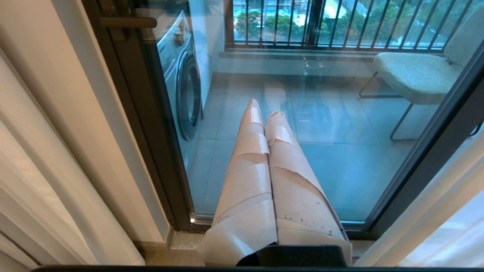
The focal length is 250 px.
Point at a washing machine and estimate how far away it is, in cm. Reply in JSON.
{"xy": [175, 44], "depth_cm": 64.7}
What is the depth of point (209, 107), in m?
0.78
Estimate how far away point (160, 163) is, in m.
0.89
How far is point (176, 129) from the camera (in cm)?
83.0
